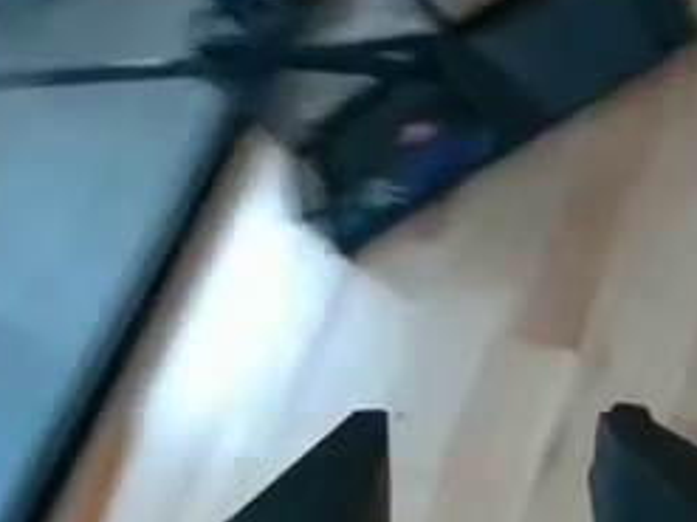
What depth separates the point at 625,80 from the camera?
0.41 metres

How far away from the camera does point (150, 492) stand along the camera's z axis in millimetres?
471

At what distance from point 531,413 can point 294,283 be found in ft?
0.56

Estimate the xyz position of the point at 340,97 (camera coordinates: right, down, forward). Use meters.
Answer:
(-0.003, -0.086, 0.492)

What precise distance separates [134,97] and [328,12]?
227.1 centimetres

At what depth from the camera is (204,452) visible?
462 mm

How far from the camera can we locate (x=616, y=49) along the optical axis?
0.43m

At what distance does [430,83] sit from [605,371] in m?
0.19

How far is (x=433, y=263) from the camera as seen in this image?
1.420 feet

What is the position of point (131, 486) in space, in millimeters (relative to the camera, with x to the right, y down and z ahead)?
(-112, 118, 482)

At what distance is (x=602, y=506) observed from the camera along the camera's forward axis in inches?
3.85

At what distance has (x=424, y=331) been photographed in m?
0.41

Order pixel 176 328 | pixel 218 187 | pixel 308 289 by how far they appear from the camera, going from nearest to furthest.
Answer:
pixel 308 289 → pixel 176 328 → pixel 218 187

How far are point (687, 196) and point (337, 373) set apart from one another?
0.18 metres

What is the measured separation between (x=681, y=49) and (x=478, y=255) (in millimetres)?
131

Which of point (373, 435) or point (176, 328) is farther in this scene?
point (176, 328)

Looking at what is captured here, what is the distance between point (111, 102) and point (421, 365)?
2489mm

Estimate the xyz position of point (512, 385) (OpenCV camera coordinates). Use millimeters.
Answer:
(68, 51, 370)

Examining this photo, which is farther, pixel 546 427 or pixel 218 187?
pixel 218 187

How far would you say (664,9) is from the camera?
1.376ft

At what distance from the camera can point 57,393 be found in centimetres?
214.1

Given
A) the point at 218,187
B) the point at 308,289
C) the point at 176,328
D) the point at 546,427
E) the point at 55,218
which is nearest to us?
the point at 546,427
